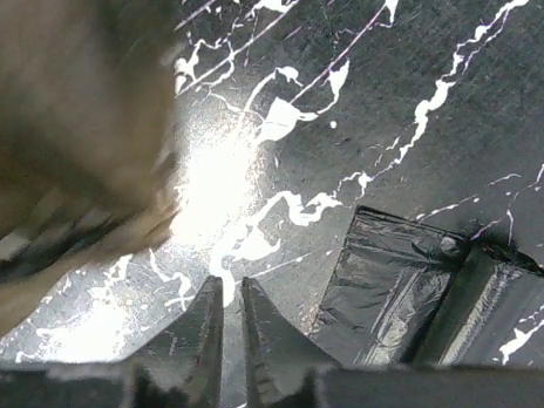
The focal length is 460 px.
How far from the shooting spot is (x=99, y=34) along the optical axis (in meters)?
0.195

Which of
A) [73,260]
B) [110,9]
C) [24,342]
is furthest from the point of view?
[24,342]

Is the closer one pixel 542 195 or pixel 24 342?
pixel 542 195

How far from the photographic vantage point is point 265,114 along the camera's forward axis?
202mm

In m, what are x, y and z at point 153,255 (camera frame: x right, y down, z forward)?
(-0.061, 0.026, 0.231)

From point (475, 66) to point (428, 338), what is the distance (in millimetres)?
124

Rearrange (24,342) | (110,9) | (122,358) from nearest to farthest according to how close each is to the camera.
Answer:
(122,358)
(110,9)
(24,342)

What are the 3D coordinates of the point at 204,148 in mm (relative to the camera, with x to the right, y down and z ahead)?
(-31, -25, 210)

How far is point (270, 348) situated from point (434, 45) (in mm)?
151

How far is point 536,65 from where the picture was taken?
0.188 meters

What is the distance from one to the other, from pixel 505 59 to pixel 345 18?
2.54 inches

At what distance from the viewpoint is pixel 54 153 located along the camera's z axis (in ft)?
0.695

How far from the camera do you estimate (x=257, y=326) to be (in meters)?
0.100

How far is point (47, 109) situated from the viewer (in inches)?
8.08

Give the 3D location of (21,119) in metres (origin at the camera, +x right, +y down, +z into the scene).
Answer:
(-0.115, -0.039, 0.204)

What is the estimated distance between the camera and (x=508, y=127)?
0.644 feet

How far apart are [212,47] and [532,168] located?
14.4cm

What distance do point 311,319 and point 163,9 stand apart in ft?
0.526

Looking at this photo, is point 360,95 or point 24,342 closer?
point 360,95

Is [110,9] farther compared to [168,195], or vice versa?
[168,195]

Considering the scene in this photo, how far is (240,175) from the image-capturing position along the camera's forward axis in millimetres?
213

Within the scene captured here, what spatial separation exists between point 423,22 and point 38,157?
178mm

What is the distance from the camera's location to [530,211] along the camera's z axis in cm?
20.8
